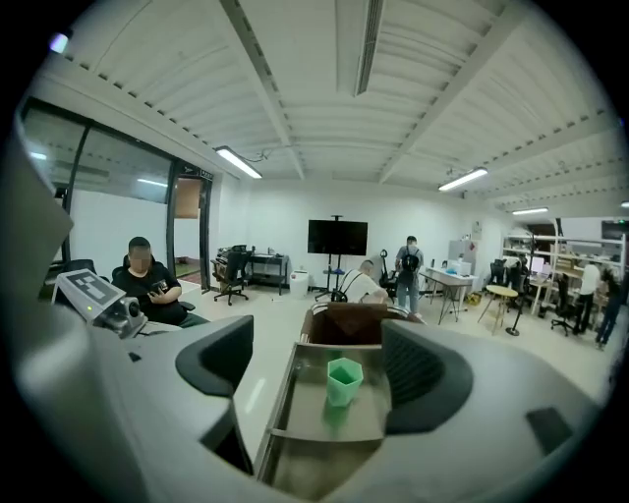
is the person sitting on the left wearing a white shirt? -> No, it's black.
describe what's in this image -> A fisheye view from a gripper shows its dark jaws around a green cup on a metal tray, with people, desks and a wall screen in a white-walled workshop behind.
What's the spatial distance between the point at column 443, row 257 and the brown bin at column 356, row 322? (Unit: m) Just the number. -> 3.79
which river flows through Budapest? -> The Danube flows through Budapest.
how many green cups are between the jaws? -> There is one green cup.
